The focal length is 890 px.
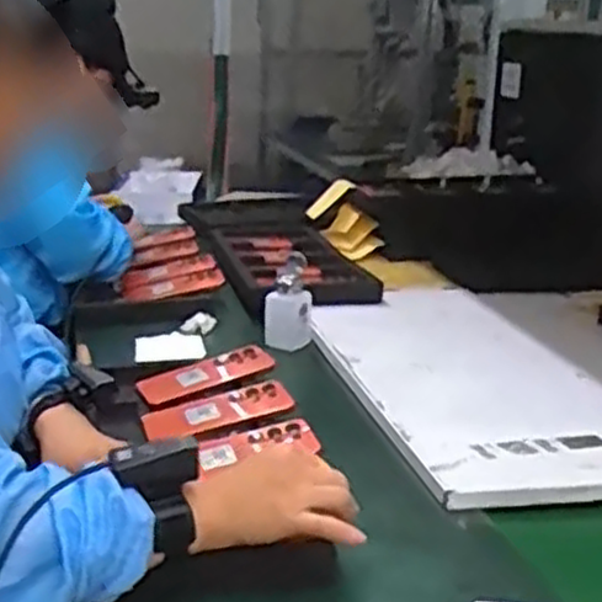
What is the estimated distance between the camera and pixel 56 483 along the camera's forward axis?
650 mm

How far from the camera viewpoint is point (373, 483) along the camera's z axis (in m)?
0.891

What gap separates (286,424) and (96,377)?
0.207 m

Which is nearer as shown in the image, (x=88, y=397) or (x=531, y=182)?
(x=88, y=397)

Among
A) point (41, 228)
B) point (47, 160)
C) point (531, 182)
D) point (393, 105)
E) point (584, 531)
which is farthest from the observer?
point (393, 105)

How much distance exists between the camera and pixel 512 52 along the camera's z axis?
197.9cm

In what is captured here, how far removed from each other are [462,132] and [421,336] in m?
1.471

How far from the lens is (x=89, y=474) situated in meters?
0.665

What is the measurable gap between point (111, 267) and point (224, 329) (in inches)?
8.10

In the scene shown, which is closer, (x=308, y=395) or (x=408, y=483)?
(x=408, y=483)

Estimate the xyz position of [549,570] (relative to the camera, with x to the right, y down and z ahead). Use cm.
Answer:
(22.5, 24.6, 81.8)

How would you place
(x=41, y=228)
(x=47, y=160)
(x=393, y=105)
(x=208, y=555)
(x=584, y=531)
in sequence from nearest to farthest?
1. (x=208, y=555)
2. (x=584, y=531)
3. (x=47, y=160)
4. (x=41, y=228)
5. (x=393, y=105)

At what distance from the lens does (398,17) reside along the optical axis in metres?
2.777

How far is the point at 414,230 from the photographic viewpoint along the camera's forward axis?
171.6 cm

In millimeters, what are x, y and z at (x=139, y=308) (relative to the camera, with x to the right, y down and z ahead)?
(-247, 11, 1351)

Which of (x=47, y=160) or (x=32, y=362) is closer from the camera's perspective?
(x=32, y=362)

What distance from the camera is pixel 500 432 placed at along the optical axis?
98.9 centimetres

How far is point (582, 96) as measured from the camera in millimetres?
1908

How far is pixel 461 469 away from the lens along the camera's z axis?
0.907m

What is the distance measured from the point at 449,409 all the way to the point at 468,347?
0.202 meters

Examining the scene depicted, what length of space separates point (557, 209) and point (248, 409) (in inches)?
39.89

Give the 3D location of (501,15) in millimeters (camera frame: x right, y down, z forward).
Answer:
(509, -729, 2431)

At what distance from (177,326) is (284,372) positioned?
18.7 cm
